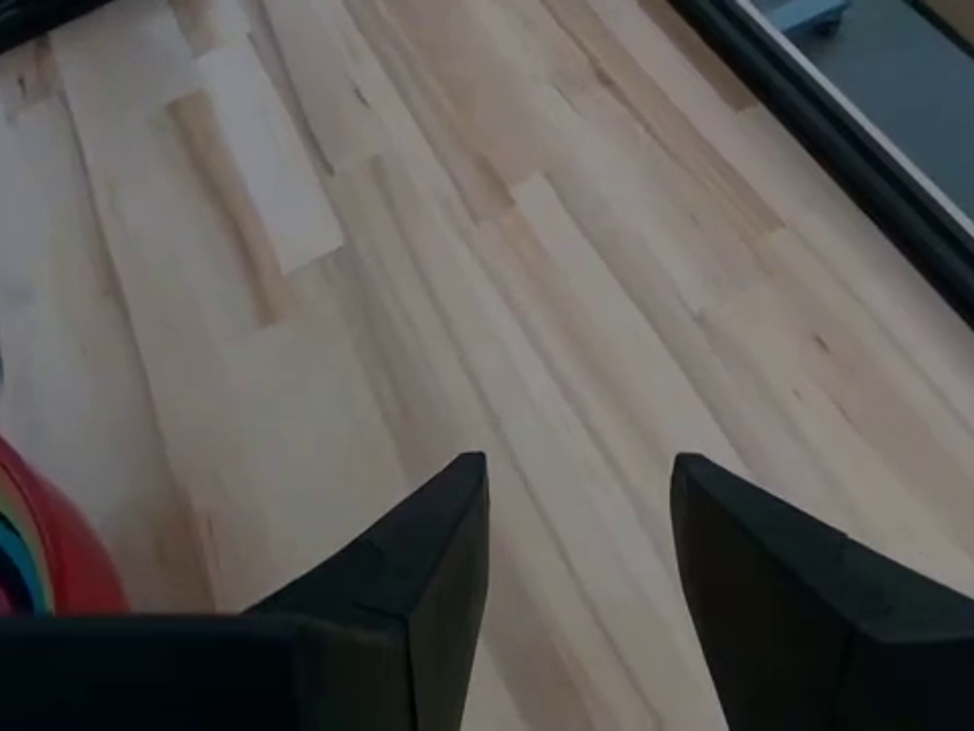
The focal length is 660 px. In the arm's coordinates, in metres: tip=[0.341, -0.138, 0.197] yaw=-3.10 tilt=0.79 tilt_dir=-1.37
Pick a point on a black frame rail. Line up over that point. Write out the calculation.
Black frame rail: pixel (914, 224)
Where the gripper would land: (602, 594)
Error right in the picture ≈ 0.167 m
Error up in the picture ≈ 0.176 m
Picture right, in the arm's axes = (cos(yaw), sin(yaw)) = (cos(-3.10), sin(-3.10)) = (-0.999, -0.042)
Picture up, in the arm's axes = (-sin(yaw), cos(yaw)) = (0.042, -0.999)
Move = error right × picture right + error up × picture up = 0.167 × (-0.999, -0.042) + 0.176 × (0.042, -0.999) = (-0.159, -0.183) m
New position = tip + move = (0.341, -0.138) + (-0.159, -0.183) = (0.182, -0.321) m
Distance to move = √((-0.159)² + (-0.183)²) = 0.242 m
Lined up before moving (within 0.02 m)? 0.242 ≥ 0.02, so no
